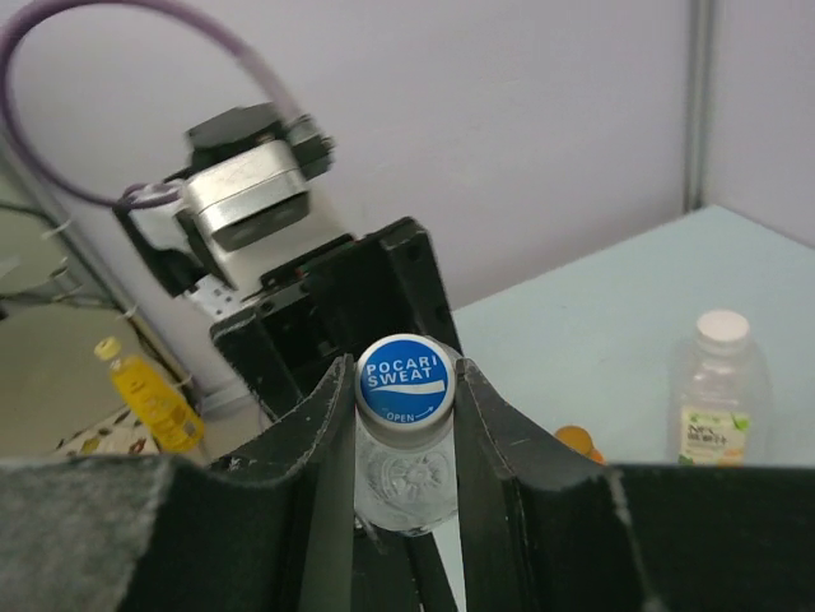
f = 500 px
**Ignoring how they appear in the image, which is smaller: the white cap at (x=722, y=330) or the small slim bottle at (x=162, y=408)?**
The white cap.

**If the robot picked up the white cap at (x=722, y=330), would it need to carry it left or right to reach the small slim bottle?**
Left.

**Seen from the camera, does the small slim bottle appear closer or farther than the white cap at (x=722, y=330)?**
Farther.

